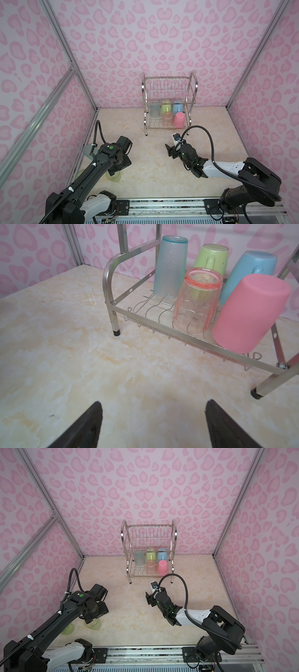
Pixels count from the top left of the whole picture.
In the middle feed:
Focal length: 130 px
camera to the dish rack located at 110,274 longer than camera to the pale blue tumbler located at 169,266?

nope

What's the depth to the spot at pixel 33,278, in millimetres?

537 mm

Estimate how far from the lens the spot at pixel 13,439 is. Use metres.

0.181 m

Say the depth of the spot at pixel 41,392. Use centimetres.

22.4 cm

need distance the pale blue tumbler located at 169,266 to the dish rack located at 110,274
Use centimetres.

13.4 cm

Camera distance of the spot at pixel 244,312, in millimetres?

175 mm

